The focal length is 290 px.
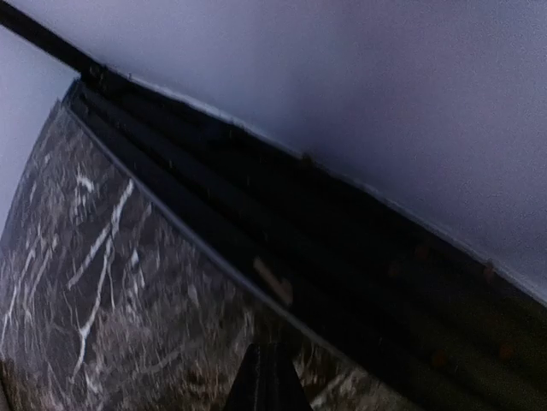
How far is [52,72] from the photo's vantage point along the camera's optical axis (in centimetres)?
34.2

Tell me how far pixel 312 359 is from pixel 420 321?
4.8 centimetres

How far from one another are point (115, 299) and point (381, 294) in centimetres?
16.1

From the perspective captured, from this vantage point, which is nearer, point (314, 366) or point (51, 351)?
point (314, 366)

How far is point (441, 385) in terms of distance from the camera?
85 mm

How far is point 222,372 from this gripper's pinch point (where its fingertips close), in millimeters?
48

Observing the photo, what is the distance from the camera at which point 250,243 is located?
144 mm

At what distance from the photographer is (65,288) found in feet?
0.67

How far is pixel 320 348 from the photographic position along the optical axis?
11.0 cm

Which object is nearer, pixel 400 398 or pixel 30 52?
pixel 400 398

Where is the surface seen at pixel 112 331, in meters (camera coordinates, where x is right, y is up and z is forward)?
(-0.103, -0.084, 0.166)

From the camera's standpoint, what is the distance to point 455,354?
92 mm

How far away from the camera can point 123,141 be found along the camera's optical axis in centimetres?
21.9

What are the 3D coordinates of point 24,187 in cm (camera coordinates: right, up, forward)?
(-33.7, 2.5, 31.2)

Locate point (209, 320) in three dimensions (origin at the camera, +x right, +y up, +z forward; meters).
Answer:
(-0.028, -0.056, 0.135)

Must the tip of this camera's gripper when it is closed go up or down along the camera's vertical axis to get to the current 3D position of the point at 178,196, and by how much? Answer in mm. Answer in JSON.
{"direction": "up", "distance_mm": 58}

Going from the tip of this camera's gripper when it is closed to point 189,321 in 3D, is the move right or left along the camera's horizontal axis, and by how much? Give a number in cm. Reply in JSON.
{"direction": "left", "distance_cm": 4.0}

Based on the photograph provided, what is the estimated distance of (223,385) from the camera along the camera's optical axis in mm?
124

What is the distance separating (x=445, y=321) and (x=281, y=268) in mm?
79

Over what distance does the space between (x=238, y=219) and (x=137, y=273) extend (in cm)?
7.4

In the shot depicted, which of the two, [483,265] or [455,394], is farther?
[483,265]

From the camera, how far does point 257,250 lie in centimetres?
14.1

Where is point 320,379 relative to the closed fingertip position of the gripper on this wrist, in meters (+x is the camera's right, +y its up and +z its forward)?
(0.023, -0.020, 0.013)

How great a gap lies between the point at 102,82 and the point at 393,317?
407mm

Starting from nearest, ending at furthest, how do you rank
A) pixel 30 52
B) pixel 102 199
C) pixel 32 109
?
pixel 102 199 → pixel 30 52 → pixel 32 109

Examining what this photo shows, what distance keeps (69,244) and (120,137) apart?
10.3cm

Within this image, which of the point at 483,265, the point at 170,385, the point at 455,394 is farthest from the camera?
the point at 170,385
